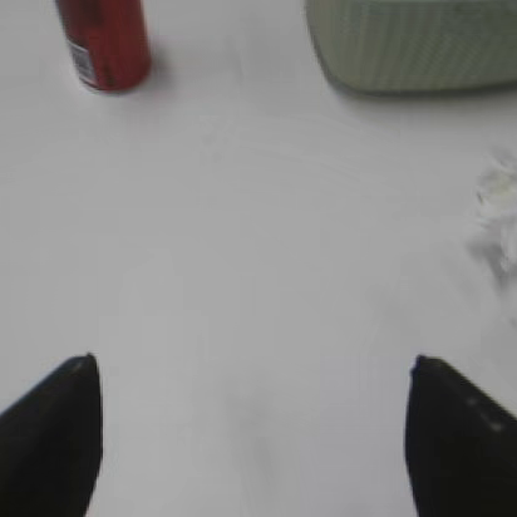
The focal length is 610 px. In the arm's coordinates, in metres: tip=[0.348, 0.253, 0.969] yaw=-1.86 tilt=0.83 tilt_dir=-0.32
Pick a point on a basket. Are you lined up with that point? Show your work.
Basket: at (428, 35)
Going straight down, the gripper lands at: (232, 501)
Error right in the image ~ 0.122 m
Error up in the image ~ 0.278 m
Image right, in the arm's axes = (cos(yaw), sin(yaw)) = (cos(-1.86), sin(-1.86)) = (-0.285, -0.958)
Image up, in the arm's axes = (-sin(yaw), cos(yaw)) = (0.958, -0.285)
Move = error right * image right + error up * image up = 0.122 * (-0.285, -0.958) + 0.278 * (0.958, -0.285) = (0.232, -0.196) m
Target = tip + move = (0.348, 0.253) + (0.232, -0.196) = (0.580, 0.057) m
Distance to move = sqrt(0.232**2 + (-0.196)**2) = 0.304 m
Lined up (within 0.02 m)? 0.304 >= 0.02, so no
